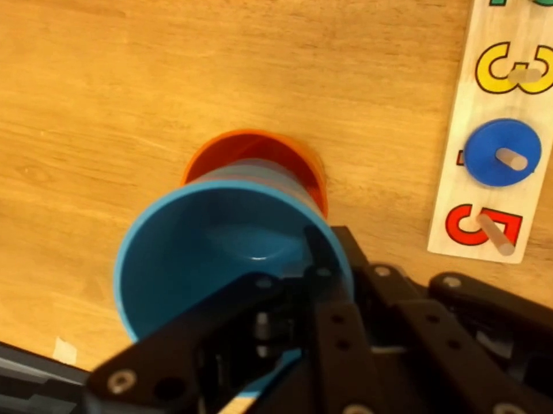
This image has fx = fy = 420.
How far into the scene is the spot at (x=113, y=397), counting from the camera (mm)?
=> 78 millimeters
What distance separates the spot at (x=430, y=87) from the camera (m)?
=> 0.255 meters
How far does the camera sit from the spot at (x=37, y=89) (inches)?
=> 12.3 inches
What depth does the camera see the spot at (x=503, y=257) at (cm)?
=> 26.2 centimeters
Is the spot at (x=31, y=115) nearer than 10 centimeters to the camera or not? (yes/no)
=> no
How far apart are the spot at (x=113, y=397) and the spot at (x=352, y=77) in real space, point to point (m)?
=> 0.231 meters
